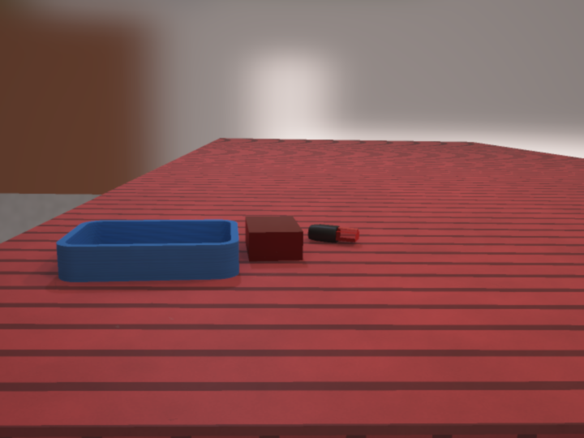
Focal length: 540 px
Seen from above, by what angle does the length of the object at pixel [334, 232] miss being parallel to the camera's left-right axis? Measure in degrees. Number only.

22

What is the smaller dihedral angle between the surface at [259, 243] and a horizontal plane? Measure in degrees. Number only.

90

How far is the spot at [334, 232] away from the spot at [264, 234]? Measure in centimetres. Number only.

7.0

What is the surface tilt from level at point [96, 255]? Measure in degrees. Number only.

90

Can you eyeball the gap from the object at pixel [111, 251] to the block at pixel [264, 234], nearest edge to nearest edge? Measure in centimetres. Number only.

0.7

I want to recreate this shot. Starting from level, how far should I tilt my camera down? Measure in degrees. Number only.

11

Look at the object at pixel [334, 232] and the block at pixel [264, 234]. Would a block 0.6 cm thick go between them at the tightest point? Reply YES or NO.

YES

